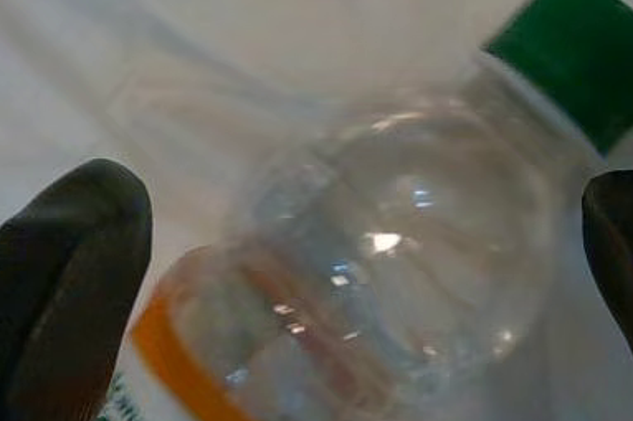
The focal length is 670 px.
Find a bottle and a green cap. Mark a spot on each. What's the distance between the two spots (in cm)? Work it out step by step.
Bottle: pixel (380, 266), depth ≈ 13.5 cm
Green cap: pixel (575, 40), depth ≈ 11.9 cm
Difference in the image plane ≈ 5.5 cm
Depth difference = 13.5 − 11.9 = 1.6 cm
Straight-line distance = √(difference in the image plane² + depth difference²) = √(5.5² + 1.6²) = 5.7 cm
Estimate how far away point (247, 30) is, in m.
0.163
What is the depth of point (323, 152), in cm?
14.7
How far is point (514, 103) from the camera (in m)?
0.126
